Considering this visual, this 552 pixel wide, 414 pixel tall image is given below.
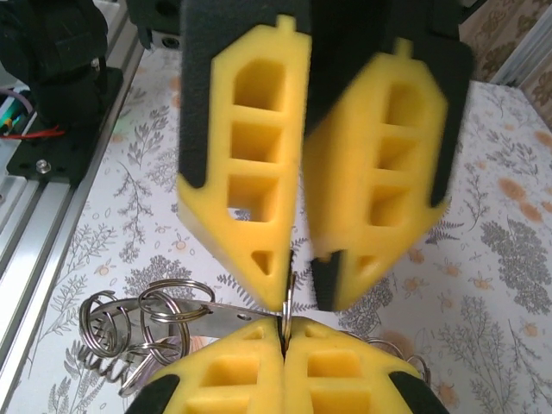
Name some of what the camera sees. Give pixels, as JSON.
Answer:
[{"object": "keyring", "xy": [290, 302]}]

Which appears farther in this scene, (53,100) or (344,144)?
(53,100)

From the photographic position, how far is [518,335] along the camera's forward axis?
1.136ft

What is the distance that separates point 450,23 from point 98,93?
40.7 centimetres

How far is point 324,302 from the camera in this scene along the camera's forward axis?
0.09 metres

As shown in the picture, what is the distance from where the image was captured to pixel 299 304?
1.058 ft

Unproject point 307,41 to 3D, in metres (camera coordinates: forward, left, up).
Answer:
(0.070, -0.006, 0.035)

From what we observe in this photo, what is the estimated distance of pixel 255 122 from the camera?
0.07m

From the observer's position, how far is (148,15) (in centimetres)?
9.8

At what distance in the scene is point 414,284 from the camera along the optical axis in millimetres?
359

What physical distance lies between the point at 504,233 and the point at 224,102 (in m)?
0.47

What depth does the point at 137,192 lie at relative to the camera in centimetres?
36.1

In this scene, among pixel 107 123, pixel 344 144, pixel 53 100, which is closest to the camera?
pixel 344 144

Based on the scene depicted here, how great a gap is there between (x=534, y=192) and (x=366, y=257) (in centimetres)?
53.7

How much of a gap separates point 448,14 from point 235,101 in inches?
2.09

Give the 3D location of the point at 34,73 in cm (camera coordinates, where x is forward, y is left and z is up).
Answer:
(30.8, 22.6, 12.3)

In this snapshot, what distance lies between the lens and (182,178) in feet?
0.23
